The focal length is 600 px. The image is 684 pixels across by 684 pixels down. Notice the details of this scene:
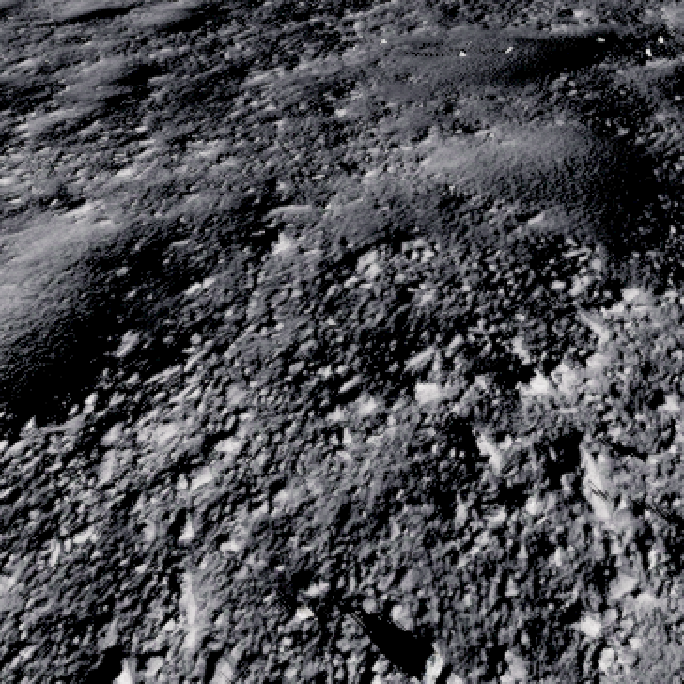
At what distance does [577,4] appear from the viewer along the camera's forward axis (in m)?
4.55

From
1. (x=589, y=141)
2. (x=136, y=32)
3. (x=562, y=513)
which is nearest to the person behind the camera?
(x=562, y=513)

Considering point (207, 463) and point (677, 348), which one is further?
point (677, 348)

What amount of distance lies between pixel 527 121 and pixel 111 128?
223cm

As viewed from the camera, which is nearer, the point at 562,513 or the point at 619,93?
the point at 562,513

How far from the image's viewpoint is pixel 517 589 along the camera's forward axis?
1377 millimetres

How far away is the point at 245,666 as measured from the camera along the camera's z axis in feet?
4.12

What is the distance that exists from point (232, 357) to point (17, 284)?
3.06 ft

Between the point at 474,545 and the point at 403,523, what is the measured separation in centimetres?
16

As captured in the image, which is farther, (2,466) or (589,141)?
(589,141)

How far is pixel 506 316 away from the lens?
1.98 meters

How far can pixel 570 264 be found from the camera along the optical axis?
85.4 inches

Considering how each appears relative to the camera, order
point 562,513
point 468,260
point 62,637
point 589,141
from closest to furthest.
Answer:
point 62,637 < point 562,513 < point 468,260 < point 589,141

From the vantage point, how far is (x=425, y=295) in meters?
2.05

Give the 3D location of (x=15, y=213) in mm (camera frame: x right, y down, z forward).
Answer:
(-1443, -570, 2467)

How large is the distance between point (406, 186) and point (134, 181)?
1.27 metres

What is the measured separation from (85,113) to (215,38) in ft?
5.46

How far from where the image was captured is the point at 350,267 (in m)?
2.17

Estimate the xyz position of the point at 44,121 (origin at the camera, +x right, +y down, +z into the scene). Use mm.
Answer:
(-1752, -1298, 3227)

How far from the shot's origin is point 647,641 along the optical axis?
51.7 inches

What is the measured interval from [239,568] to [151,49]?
164 inches

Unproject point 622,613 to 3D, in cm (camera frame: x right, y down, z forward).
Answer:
(55, 52, 135)

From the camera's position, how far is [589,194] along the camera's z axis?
250 cm
